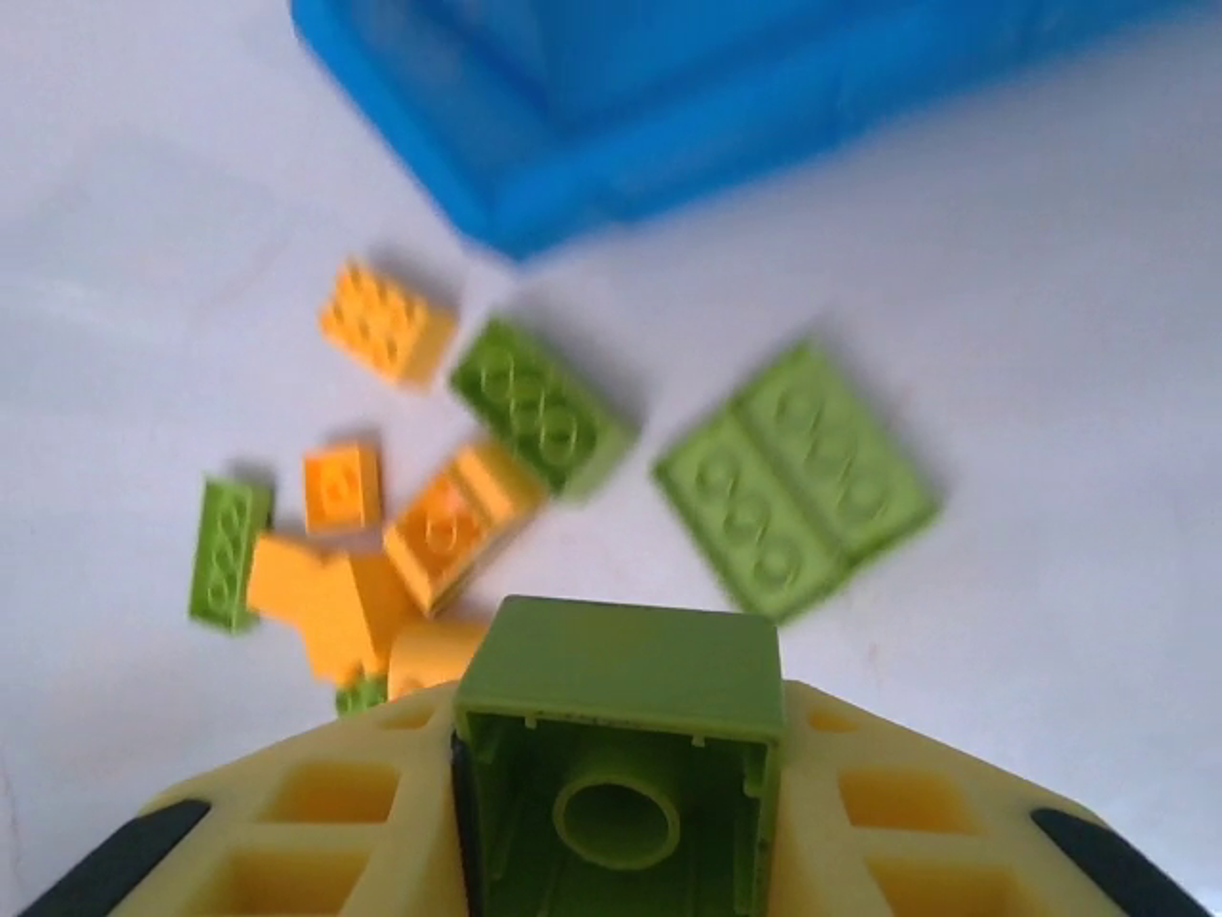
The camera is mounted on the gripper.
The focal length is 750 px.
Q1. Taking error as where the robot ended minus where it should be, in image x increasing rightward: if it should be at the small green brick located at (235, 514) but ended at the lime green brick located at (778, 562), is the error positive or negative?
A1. positive

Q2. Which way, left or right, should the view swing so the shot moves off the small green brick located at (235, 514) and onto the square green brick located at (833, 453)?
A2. right

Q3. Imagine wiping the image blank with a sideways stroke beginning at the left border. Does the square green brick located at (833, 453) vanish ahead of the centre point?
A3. no

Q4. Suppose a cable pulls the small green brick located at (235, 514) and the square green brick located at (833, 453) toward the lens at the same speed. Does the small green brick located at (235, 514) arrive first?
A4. no

